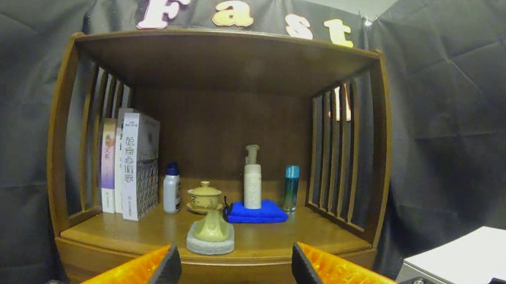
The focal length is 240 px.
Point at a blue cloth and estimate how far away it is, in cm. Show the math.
Pixel: (243, 215)
Edge pixels: (229, 212), (282, 210)
Span in the image = sqrt((282 - 229)^2 + (212 - 210)^2) = 53 px
Physical span ≈ 11.7 cm
Depth = focal length * physical span / span in the image = 240 * 11.7 / 53 = 53.0 cm
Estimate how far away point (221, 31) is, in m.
0.33
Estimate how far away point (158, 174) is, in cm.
63.2
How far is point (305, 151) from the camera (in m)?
0.67
